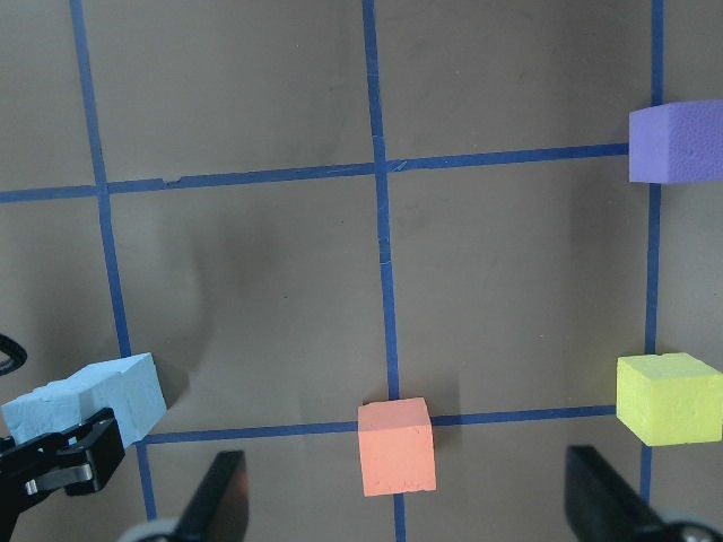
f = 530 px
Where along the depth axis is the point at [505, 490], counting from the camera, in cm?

51.0 centimeters.

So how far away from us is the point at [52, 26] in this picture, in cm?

43.8 centimeters.

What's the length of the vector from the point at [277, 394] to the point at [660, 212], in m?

0.382 meters.

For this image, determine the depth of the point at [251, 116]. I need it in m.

0.450 meters.

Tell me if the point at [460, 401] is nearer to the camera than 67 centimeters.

Yep.

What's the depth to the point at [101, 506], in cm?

51.8 centimeters.

